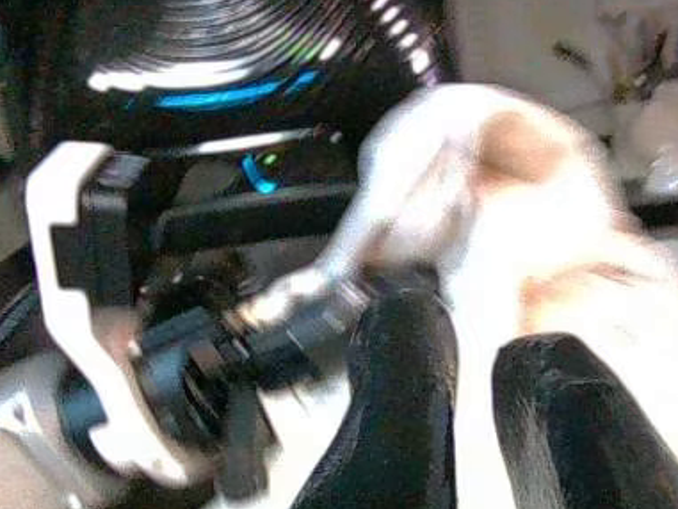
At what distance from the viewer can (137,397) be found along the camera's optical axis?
0.780 ft

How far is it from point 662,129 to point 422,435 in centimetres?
111.4

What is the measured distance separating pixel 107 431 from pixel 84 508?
4.1 cm

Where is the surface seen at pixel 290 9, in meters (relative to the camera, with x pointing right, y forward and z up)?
(-0.042, 0.678, 0.222)

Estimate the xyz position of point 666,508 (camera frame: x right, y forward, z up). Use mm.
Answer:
(29, 60, -23)

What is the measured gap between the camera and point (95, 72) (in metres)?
0.692

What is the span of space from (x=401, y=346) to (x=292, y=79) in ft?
2.088

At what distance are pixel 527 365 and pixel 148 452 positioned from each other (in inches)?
7.33

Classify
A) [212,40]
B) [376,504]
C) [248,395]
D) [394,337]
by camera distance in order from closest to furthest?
[376,504] < [394,337] < [248,395] < [212,40]

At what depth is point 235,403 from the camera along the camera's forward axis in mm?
222

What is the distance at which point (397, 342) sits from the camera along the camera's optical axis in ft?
0.284

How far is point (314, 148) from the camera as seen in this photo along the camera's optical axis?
0.719m

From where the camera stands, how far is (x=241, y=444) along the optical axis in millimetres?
208

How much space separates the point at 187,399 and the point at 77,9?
1.807 feet

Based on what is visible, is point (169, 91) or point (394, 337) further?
point (169, 91)

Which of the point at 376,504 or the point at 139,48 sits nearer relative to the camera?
the point at 376,504

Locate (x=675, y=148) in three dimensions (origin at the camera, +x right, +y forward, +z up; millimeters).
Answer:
(497, 1025, 160)

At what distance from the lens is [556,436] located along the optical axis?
7.0cm

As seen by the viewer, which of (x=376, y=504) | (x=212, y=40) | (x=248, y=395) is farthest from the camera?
(x=212, y=40)

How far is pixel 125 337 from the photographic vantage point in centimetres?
24.1

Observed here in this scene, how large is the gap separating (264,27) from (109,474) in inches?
19.98

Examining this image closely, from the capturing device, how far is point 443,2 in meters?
0.695
